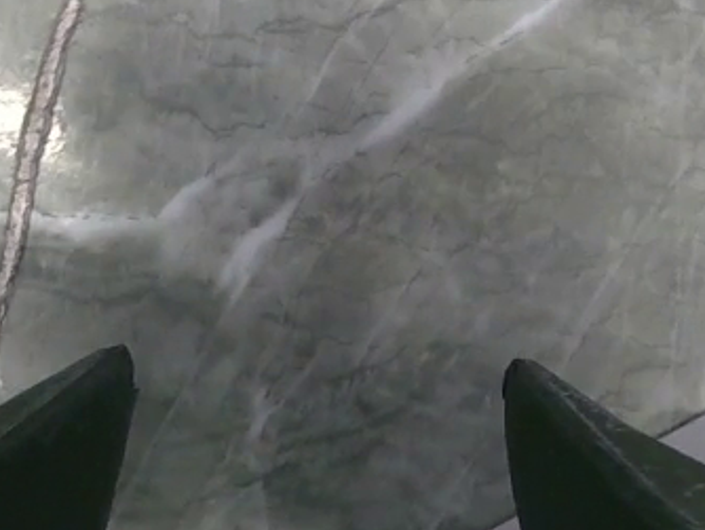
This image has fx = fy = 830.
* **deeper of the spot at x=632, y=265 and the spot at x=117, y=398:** the spot at x=632, y=265
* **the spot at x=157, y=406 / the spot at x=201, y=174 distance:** 2 inches
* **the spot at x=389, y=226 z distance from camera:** 6 inches
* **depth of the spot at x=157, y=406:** 6 inches
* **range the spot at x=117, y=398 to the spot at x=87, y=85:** 2 inches
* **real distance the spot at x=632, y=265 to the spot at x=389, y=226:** 2 inches
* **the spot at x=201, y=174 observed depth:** 6 inches
